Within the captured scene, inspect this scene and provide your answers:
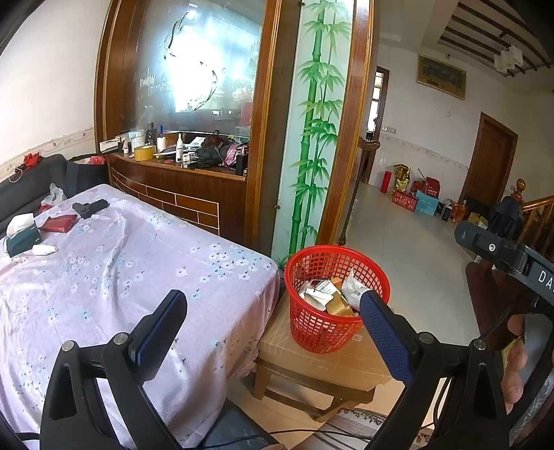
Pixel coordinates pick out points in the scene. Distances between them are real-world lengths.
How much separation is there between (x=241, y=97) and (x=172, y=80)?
449 mm

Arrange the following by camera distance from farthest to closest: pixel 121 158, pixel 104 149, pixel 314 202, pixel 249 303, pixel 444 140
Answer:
pixel 444 140 > pixel 104 149 > pixel 121 158 > pixel 314 202 > pixel 249 303

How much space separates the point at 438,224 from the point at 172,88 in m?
3.71

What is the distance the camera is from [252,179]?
65.4 centimetres

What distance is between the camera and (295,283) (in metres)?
0.44

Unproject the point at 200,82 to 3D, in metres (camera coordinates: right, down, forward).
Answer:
(-0.321, -0.608, 0.734)

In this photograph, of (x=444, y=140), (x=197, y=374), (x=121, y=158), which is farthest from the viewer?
(x=444, y=140)

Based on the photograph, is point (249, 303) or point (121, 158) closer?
point (249, 303)

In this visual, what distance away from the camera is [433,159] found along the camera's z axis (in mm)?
3024

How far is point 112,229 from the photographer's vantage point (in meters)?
0.49

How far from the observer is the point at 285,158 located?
0.73 metres

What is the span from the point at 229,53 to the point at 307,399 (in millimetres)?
1506

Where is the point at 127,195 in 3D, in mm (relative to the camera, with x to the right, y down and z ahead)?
(-557, -113, 668)

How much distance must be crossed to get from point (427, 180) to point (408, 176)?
1.209 ft

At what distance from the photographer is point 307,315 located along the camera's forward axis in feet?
1.16

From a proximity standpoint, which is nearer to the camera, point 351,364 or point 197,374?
point 197,374

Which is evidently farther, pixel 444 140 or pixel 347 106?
pixel 444 140

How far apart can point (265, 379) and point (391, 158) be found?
3949mm

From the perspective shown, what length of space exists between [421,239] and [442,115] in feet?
7.92

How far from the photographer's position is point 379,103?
316.7 centimetres

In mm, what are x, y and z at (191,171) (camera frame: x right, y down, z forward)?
(-301, -192, 707)

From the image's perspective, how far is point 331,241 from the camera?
617 mm

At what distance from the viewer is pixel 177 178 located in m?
0.76
